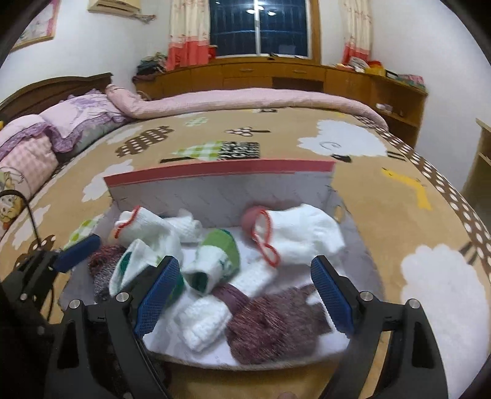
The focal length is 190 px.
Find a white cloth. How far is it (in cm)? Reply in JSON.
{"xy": [302, 233], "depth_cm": 15.9}
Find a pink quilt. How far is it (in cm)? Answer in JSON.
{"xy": [130, 103], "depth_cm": 83.1}
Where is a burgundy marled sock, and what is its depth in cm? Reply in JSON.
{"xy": [278, 326], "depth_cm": 10.0}
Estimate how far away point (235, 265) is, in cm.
15.5
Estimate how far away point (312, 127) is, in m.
0.53
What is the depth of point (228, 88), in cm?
177.7
